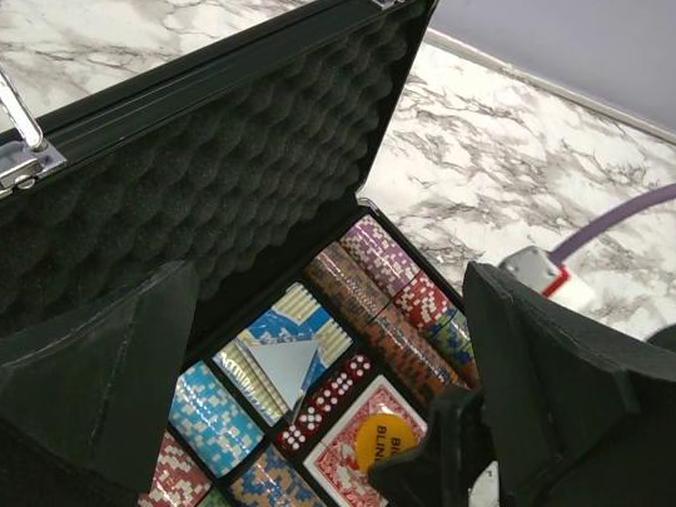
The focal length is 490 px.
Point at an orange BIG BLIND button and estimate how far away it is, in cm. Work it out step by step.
Location: (387, 435)
Edges: (356, 451), (407, 424)
Apparent size = sqrt((407 - 356)**2 + (451 - 424)**2) = 58 px
Physical size ~ 4.4 cm
Depth = focal length * physical size / apparent size = 490 * 4.4 / 58 = 37.2 cm
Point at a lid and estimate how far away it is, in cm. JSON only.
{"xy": [225, 153], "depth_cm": 25.2}
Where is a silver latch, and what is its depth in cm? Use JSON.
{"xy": [11, 165], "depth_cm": 14.7}
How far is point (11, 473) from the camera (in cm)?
6.8
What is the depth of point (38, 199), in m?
0.175
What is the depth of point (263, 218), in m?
0.343
